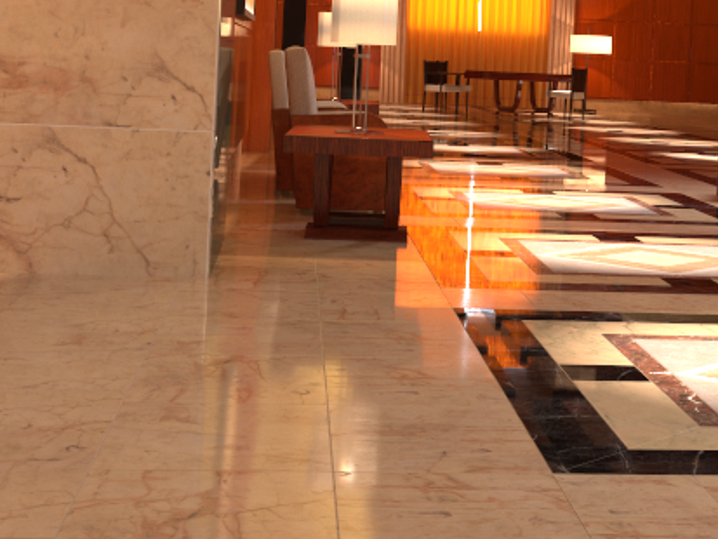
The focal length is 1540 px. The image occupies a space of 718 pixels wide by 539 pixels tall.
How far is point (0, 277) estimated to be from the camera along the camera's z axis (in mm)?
6245

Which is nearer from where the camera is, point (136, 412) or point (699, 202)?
point (136, 412)

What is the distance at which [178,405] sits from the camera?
4167mm

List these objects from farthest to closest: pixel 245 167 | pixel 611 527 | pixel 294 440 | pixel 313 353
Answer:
1. pixel 245 167
2. pixel 313 353
3. pixel 294 440
4. pixel 611 527

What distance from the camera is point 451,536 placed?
10.2 ft

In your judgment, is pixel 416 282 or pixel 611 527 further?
pixel 416 282

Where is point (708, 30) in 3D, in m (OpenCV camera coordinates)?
(7.09, -4.82, 30.60)

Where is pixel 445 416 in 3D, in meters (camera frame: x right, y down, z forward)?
(0.23, 0.38, 4.13)

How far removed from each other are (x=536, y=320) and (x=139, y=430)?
83.0 inches

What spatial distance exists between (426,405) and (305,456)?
63 cm

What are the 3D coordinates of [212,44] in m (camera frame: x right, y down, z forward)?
(-0.59, -0.91, 6.28)

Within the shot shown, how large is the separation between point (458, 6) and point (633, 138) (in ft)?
35.9

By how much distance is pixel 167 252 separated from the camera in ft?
21.0

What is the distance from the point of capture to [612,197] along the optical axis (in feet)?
35.8

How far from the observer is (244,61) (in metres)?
10.8

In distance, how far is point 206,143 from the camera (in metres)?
6.33

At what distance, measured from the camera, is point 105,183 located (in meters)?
6.34

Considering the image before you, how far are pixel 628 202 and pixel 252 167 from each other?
3.24 metres

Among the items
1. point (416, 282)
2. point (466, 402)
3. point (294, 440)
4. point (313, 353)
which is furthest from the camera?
point (416, 282)

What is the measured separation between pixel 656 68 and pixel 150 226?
25.5 meters

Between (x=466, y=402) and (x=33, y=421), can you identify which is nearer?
(x=33, y=421)

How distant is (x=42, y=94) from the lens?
628cm

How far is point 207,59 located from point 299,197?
103 inches
